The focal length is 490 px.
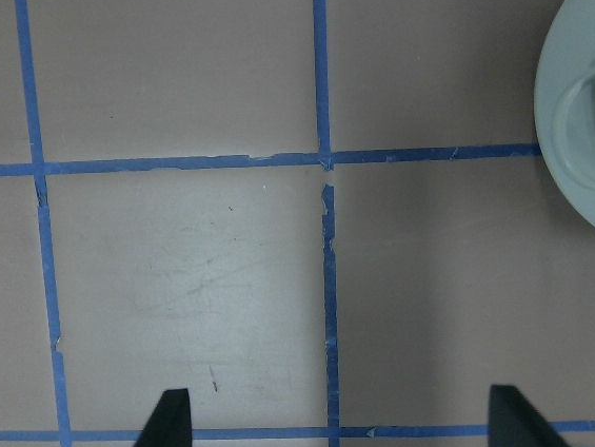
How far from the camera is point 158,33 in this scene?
15.31 inches

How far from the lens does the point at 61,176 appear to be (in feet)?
1.333

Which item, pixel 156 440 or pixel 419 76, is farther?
pixel 419 76

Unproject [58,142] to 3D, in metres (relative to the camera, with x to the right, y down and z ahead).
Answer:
(-0.197, -0.066, 0.403)

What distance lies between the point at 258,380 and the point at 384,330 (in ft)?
0.385

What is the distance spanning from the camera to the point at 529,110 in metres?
0.387

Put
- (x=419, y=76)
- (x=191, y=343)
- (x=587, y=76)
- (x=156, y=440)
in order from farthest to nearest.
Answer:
1. (x=191, y=343)
2. (x=419, y=76)
3. (x=587, y=76)
4. (x=156, y=440)

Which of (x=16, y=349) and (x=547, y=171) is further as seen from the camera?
(x=16, y=349)

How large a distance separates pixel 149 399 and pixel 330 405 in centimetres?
15.9

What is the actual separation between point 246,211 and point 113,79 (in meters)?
0.151

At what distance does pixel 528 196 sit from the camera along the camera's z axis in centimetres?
39.6

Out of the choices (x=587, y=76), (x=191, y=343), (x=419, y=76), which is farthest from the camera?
(x=191, y=343)

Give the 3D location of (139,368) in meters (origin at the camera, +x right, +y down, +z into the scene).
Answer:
(-0.138, 0.126, 0.426)

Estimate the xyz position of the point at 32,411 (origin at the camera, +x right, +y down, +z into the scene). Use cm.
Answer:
(-23.7, 16.8, 43.5)

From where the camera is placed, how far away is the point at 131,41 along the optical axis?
1.281 ft

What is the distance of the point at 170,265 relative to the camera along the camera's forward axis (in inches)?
16.27

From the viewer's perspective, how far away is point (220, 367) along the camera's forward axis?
1.390 feet

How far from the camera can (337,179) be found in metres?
0.399

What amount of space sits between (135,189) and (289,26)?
18.1 cm

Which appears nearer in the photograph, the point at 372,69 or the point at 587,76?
the point at 587,76

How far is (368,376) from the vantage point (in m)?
0.420

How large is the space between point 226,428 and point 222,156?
0.238 m

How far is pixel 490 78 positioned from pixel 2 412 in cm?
50.6
